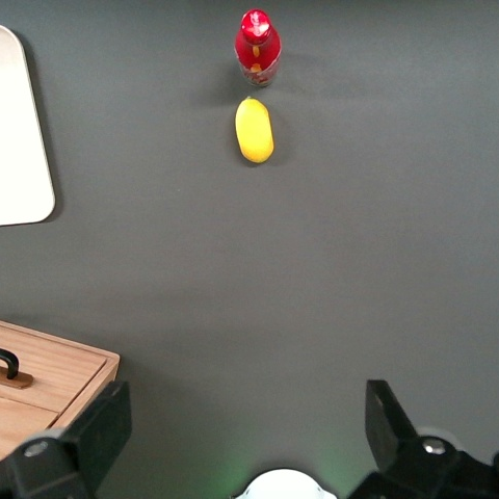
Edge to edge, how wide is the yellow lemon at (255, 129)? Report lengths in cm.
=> 4.9
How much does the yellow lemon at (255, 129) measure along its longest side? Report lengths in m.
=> 0.089
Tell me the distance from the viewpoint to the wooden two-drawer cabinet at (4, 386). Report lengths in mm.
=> 503
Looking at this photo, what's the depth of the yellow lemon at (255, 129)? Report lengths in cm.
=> 53.2
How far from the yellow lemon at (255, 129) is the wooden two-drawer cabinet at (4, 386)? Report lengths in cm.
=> 46.1
